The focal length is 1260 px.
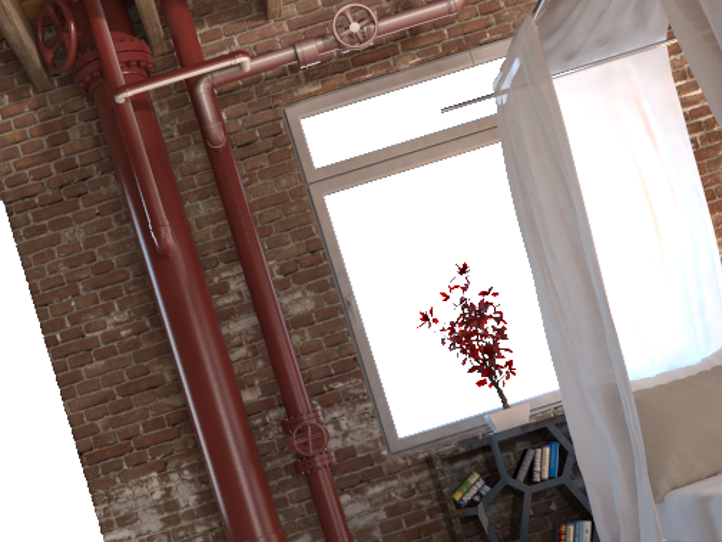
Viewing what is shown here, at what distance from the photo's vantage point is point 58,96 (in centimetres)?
621

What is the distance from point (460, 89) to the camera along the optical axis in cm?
640

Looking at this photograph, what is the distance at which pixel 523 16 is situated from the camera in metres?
6.39

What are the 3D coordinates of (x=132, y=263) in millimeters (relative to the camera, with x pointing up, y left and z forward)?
(37, 1102, 6081)

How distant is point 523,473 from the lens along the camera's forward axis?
571 cm

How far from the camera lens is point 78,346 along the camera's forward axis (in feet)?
19.7

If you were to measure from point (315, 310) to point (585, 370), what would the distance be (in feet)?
6.15

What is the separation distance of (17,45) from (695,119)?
321 centimetres

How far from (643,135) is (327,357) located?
6.16 feet

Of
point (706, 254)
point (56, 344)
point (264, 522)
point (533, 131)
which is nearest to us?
point (533, 131)

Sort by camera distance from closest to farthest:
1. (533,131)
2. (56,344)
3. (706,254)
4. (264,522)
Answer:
(533,131)
(706,254)
(264,522)
(56,344)

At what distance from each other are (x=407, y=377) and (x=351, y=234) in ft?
2.47

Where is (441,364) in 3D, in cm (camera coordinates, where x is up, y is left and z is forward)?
(-46, -39, 616)

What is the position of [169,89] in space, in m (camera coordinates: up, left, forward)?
(0.87, 0.94, 6.23)

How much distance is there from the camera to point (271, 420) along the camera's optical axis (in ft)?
19.6

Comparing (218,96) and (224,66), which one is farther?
(218,96)

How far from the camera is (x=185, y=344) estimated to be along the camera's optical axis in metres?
5.72

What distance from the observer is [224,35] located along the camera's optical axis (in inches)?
248

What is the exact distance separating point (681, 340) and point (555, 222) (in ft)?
2.47

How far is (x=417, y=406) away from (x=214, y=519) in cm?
112

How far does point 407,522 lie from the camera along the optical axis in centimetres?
593

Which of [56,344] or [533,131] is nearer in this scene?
[533,131]
